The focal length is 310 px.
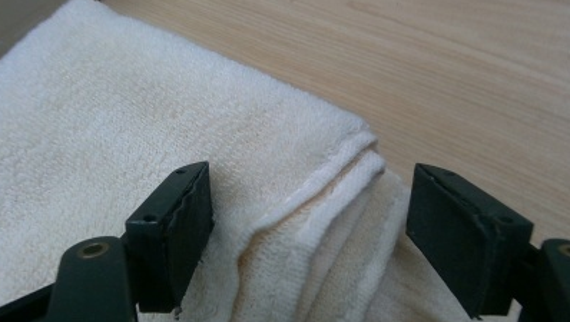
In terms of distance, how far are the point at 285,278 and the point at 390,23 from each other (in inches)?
6.24

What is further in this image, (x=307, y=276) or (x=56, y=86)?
(x=56, y=86)

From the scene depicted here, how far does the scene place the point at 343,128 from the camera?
0.283 ft

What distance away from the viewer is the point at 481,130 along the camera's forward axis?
13.5 centimetres

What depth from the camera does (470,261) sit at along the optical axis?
0.224 ft

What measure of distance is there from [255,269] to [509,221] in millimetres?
56

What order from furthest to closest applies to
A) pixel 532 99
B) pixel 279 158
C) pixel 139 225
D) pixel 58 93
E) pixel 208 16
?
pixel 208 16
pixel 532 99
pixel 58 93
pixel 279 158
pixel 139 225

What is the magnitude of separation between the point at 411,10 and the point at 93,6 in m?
0.162

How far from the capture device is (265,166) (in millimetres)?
85

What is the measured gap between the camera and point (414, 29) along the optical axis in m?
0.171

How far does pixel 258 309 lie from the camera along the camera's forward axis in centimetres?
7.6

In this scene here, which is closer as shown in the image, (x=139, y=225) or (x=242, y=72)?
(x=139, y=225)

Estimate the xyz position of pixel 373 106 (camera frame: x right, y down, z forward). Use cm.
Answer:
(4.2, -2.6, 15.0)

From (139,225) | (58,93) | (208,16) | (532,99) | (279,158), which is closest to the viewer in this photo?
(139,225)

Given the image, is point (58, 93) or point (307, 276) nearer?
point (307, 276)

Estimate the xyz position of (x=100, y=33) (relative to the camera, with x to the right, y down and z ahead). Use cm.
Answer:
(-7.1, -4.9, 11.9)

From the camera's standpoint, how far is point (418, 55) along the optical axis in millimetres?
162

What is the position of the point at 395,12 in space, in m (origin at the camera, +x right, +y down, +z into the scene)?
(0.064, -0.086, 0.181)

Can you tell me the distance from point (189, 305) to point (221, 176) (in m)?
0.034

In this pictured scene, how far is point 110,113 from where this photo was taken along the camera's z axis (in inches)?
4.22

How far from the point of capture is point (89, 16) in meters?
0.124

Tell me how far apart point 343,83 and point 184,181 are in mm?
110

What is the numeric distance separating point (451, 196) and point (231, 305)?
0.060 m
